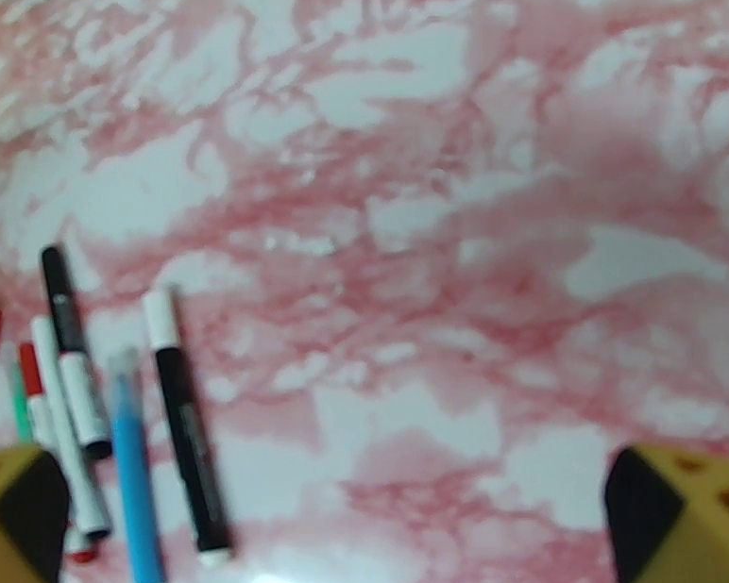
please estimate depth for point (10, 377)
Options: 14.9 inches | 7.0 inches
14.9 inches
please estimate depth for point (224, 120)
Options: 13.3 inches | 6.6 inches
13.3 inches
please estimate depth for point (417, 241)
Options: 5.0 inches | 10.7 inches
10.7 inches
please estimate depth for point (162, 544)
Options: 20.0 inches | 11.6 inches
11.6 inches
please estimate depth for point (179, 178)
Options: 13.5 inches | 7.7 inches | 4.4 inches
13.5 inches
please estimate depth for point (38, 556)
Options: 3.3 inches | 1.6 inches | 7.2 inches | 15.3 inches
3.3 inches
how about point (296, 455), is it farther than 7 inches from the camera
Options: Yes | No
Yes
